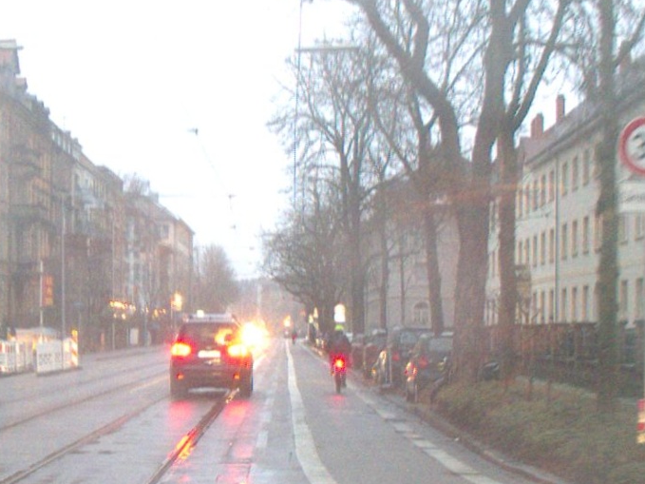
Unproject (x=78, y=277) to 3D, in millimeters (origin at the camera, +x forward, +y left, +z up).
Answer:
(50442, 8070, -1109)

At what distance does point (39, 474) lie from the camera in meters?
49.5

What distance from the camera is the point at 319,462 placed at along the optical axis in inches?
699

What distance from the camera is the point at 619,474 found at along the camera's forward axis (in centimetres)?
1525

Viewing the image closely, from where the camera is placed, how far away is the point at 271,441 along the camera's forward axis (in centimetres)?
2009

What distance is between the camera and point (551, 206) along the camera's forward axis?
15.9 m

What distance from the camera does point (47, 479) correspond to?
4966 cm

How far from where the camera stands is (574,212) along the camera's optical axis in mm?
15831

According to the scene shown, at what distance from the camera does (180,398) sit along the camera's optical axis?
33.7m

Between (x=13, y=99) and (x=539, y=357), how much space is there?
36563 millimetres

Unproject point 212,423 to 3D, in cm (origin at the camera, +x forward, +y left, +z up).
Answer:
(3389, 243, -384)

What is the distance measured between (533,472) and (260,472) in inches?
116

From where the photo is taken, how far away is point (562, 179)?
15.9m

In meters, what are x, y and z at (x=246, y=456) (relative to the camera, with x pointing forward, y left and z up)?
(18.17, 0.90, -2.42)
